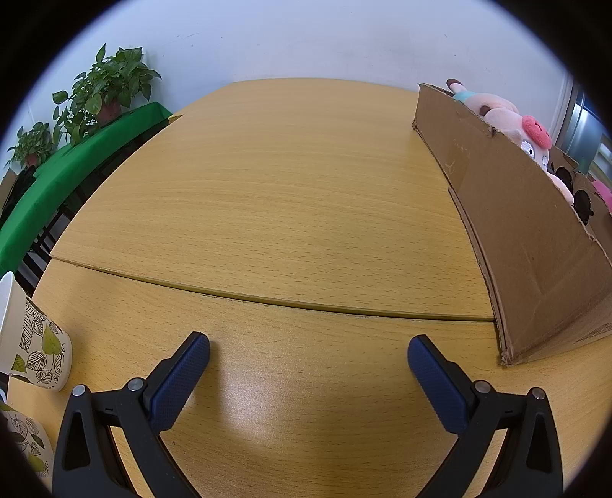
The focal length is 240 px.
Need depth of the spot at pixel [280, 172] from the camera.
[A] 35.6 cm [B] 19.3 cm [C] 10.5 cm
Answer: B
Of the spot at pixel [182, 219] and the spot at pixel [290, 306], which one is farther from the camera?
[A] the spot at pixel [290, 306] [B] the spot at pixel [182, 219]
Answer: B
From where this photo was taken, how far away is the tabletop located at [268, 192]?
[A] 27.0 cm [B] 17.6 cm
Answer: B
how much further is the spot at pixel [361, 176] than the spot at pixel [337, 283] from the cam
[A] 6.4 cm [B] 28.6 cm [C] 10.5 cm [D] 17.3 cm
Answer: A
